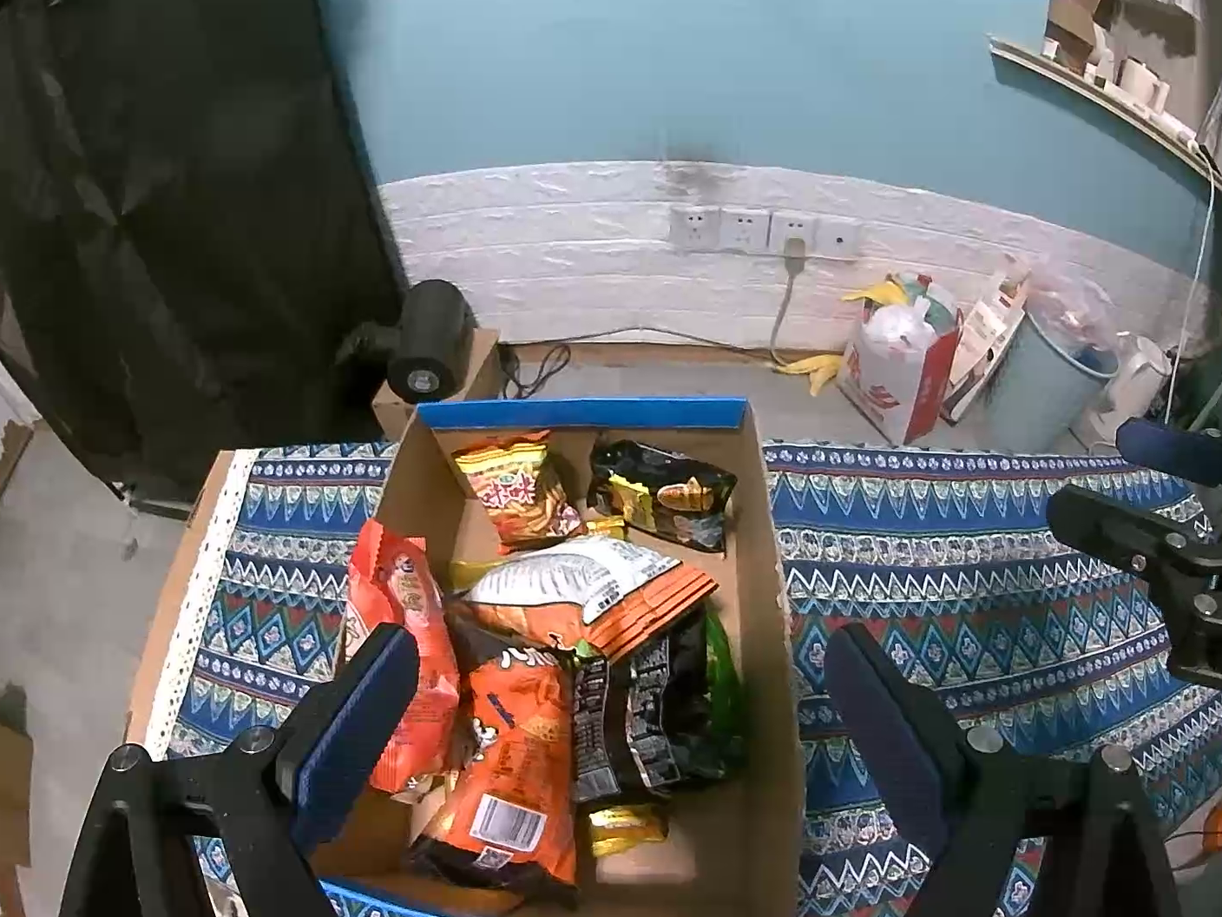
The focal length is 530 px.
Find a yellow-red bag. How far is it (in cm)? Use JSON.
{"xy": [519, 492], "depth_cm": 34.2}
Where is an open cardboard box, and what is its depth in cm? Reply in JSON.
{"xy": [762, 631], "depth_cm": 28.0}
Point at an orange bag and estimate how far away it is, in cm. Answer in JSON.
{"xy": [519, 770], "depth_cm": 21.7}
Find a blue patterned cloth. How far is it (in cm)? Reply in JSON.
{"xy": [927, 570], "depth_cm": 37.3}
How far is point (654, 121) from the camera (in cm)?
67.9
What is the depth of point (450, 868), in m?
0.182
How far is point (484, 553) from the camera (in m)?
0.400
